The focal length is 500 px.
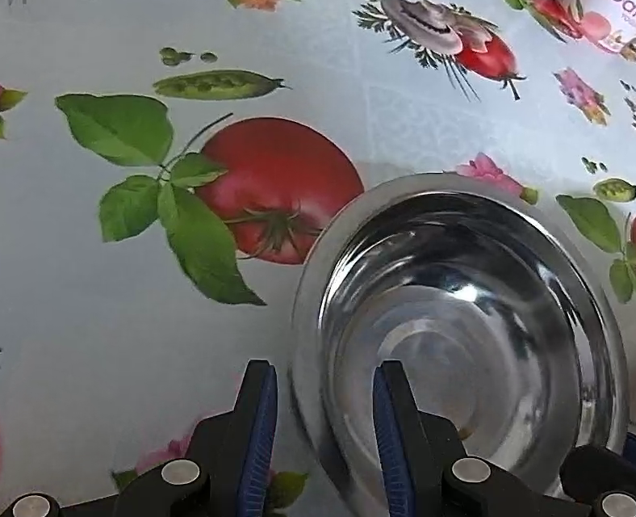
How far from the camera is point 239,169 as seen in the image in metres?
0.187

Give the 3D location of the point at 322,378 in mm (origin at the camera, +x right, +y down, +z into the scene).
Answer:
(1, 29, 118)

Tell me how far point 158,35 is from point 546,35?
0.988 ft

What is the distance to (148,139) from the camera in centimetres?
17.9

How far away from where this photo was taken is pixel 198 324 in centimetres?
15.7

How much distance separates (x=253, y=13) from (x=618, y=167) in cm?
25.2

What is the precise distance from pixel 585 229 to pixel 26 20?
305 millimetres

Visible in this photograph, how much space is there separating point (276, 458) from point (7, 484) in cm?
8.5

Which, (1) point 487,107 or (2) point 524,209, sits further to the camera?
(1) point 487,107

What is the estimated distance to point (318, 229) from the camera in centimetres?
18.7

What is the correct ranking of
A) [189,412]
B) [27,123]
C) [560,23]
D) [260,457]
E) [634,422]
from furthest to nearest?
[560,23] > [634,422] > [27,123] > [189,412] > [260,457]

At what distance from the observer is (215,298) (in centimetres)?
16.2

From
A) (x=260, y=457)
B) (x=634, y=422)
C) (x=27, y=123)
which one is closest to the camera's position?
(x=260, y=457)

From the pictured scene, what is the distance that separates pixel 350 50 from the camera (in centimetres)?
24.1

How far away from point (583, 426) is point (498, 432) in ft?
0.110

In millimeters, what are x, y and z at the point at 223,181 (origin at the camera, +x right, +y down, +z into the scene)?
(-35, -29, 182)

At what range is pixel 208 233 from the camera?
171 mm

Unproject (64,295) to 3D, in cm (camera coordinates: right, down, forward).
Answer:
(-8.2, 1.2, 14.5)

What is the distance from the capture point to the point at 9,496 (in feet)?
0.371

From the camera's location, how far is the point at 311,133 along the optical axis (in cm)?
20.7

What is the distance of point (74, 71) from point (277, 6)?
114 mm

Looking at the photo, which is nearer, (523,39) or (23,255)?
(23,255)
